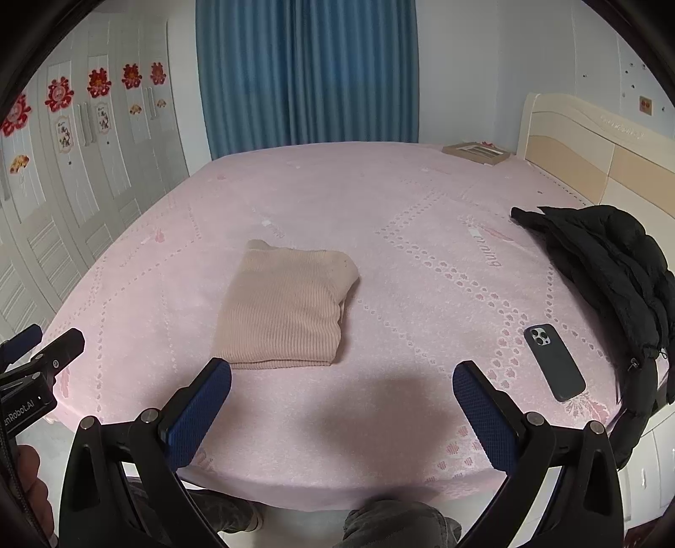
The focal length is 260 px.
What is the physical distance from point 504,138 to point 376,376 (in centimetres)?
229.4

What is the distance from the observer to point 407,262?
51.8 cm

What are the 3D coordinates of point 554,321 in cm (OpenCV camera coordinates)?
(40.6, 6.5, 37.7)

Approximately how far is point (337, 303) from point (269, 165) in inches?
39.03

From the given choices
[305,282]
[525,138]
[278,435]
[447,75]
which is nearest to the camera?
[278,435]

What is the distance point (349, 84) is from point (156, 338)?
214.3 centimetres

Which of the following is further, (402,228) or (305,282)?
(402,228)

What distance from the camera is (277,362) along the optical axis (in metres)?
0.342

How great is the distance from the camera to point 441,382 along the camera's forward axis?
317 millimetres

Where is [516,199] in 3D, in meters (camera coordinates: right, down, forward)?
(0.665, -0.335, 0.799)

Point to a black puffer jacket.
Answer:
(612, 270)

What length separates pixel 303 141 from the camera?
1941mm

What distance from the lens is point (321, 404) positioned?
11.77 inches

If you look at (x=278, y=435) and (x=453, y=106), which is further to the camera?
(x=453, y=106)

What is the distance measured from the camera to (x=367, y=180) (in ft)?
2.914

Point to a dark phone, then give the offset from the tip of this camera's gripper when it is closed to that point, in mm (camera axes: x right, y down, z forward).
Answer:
(554, 361), offset (340, 84, 176)

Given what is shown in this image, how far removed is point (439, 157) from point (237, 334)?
127.6 centimetres

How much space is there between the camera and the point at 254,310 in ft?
1.368

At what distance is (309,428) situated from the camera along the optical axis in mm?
275
